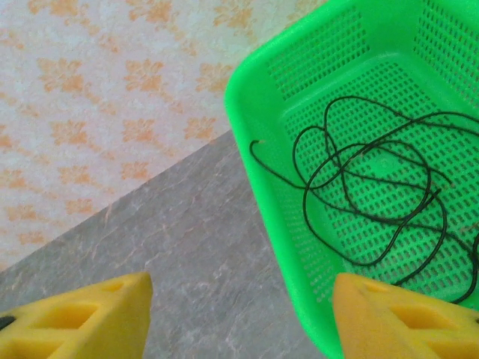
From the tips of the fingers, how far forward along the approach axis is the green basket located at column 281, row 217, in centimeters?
16.8 cm
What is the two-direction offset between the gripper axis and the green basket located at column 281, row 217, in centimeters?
3.7 cm to the right and 8.5 cm down
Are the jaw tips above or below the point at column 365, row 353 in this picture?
above
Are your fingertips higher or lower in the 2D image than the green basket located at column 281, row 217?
lower
